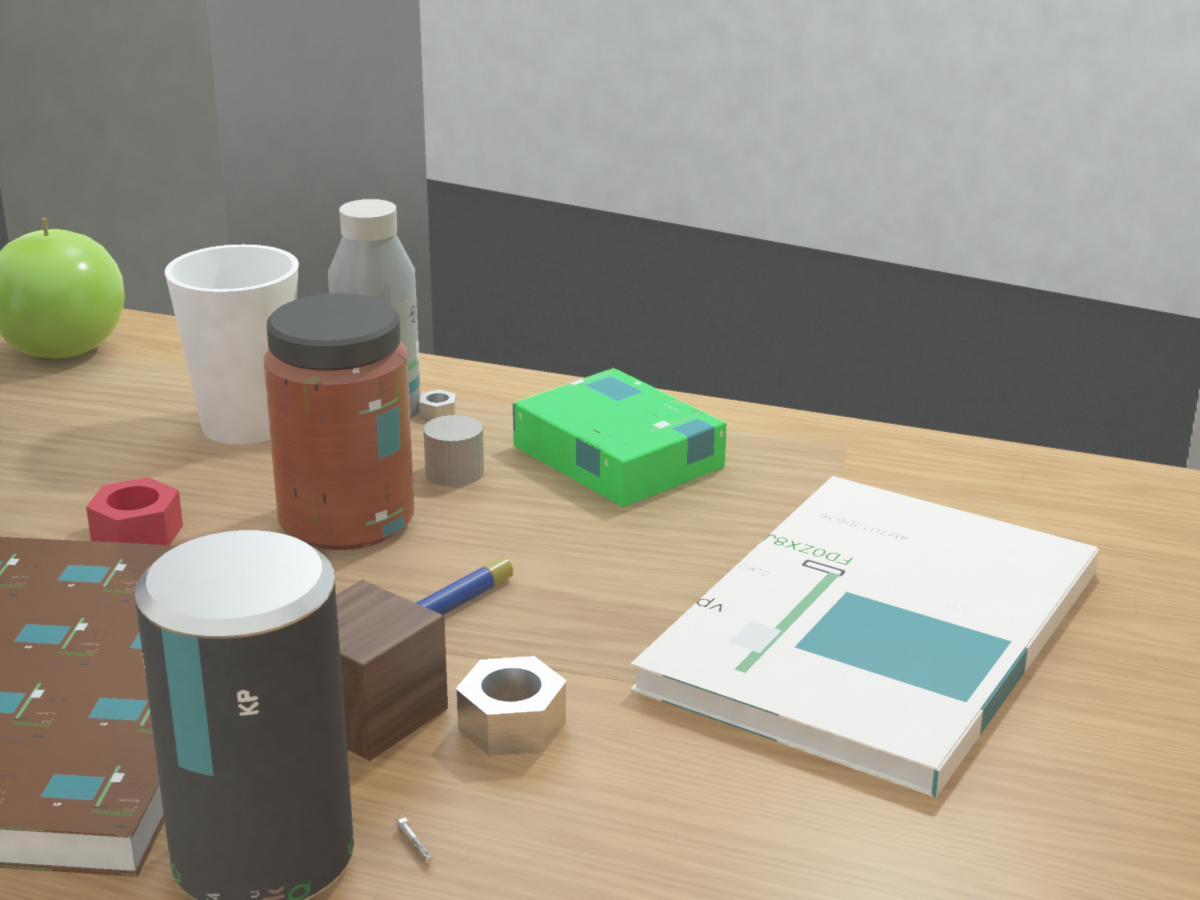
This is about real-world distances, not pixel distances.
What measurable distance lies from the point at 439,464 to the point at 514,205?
312.1 centimetres

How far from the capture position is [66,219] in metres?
2.138

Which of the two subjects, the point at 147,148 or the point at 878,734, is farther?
the point at 147,148

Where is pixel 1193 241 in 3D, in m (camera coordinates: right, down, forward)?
(1.126, -0.396, 3.341)

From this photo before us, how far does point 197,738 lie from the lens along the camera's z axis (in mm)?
583

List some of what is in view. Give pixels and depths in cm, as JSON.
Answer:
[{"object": "nut", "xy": [135, 513], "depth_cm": 83.7}, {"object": "cap", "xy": [454, 450], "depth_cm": 89.8}]

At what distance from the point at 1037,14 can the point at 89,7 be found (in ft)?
6.388

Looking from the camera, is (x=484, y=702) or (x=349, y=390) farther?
(x=349, y=390)

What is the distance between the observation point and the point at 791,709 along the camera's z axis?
70.8 cm

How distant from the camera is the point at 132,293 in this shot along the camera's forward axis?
84.72 inches

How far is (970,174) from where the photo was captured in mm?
3500

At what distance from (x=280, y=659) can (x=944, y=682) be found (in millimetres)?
291

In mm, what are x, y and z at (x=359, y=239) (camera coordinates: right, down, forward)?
(-127, -111, 931)

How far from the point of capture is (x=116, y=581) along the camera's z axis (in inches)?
30.89

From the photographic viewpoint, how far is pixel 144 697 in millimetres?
705

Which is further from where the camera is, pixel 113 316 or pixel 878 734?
pixel 113 316

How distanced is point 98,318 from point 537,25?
9.648 ft

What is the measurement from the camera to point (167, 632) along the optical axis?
0.568m
